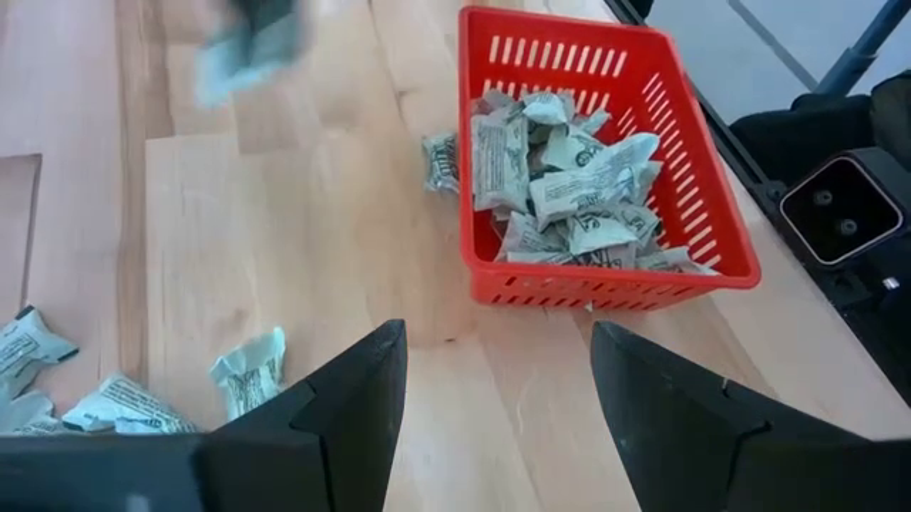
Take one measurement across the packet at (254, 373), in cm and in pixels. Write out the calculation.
True size: about 2.5 cm
Edge pixels: (220, 391), (282, 359)
Size in the image = sqrt((282 - 220)^2 + (391 - 359)^2) = 70 px
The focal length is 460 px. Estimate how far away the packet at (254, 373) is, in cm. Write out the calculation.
Depth = focal length * true size / size in the image = 460 * 2.5 / 70 = 16.4 cm
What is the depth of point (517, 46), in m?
0.239
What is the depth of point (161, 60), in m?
0.259
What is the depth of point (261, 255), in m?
0.208
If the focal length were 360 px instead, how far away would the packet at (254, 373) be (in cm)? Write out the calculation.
Depth = focal length * true size / size in the image = 360 * 2.5 / 70 = 12.9 cm
